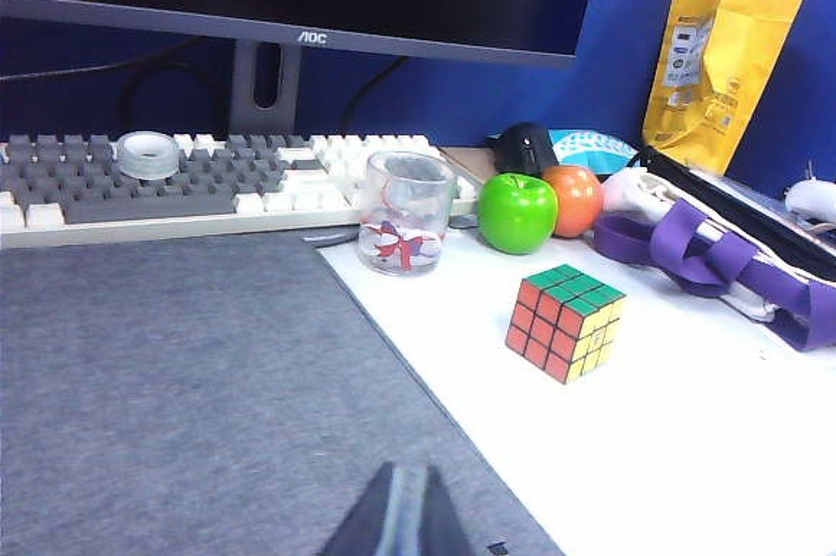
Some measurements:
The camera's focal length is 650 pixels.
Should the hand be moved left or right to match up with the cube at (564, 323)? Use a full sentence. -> Horizontally, the cube at (564, 323) is offset from the gripper to the right.
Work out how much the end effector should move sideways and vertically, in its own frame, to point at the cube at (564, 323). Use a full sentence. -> In the gripper's frame, pointing the fingers straight at the cube at (564, 323) calls for a shift of 68 mm right and 203 mm down.
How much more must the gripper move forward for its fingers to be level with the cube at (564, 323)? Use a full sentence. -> The approach depth from the fingertips to the cube at (564, 323) is about 290 mm.
